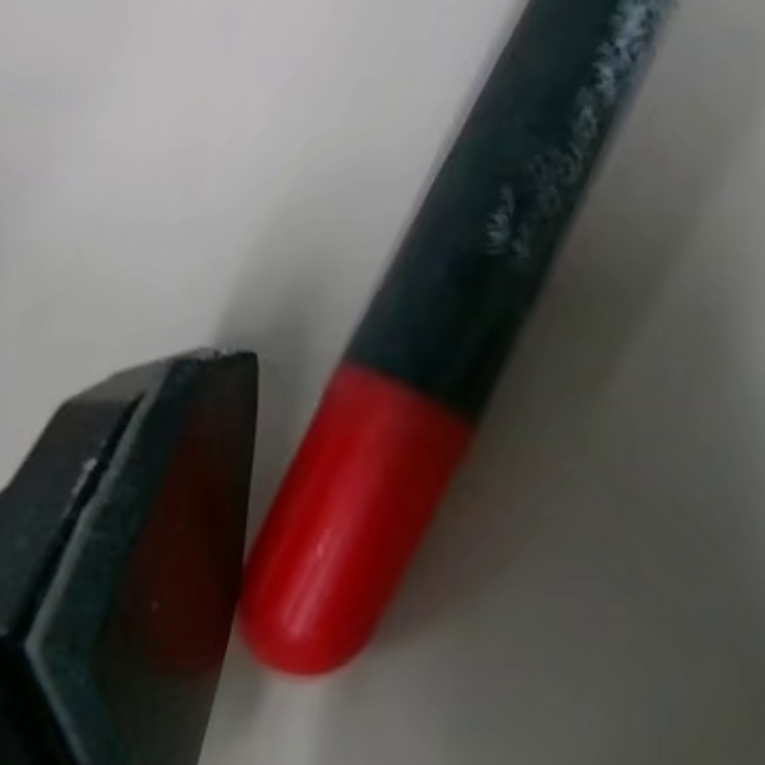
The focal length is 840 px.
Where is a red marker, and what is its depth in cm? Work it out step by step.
Position in the image: (413, 385)
Edge pixels: (431, 193), (553, 252)
Apparent size = sqrt((553 - 431)**2 + (252 - 193)**2) = 136 px
Actual size ~ 1.5 cm
Depth = focal length * actual size / apparent size = 840 * 1.5 / 136 = 9.3 cm
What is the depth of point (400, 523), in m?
0.088
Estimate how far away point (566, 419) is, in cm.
10.1
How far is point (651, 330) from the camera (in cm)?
10.4
